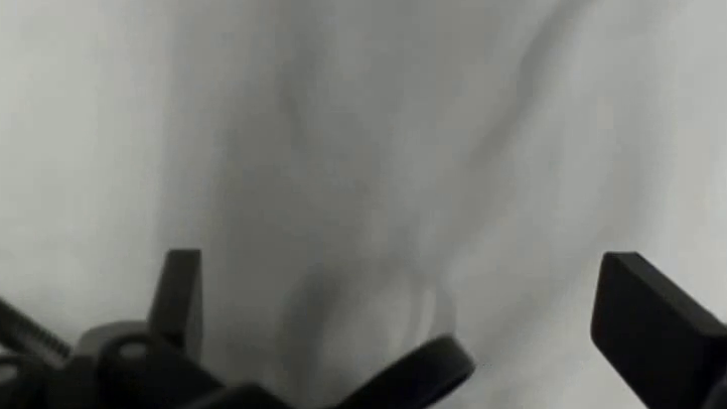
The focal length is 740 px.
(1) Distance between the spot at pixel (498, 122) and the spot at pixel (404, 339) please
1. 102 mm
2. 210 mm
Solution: 1.
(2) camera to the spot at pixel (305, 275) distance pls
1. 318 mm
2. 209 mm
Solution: 1.
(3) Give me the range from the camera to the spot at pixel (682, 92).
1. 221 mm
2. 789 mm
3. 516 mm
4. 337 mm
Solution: 4.
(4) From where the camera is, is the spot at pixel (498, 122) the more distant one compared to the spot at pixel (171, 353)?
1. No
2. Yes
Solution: 2.
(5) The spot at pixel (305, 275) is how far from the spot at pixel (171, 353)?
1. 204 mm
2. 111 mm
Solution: 1.
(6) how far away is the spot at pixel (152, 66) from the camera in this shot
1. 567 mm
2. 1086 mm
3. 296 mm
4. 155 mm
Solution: 3.
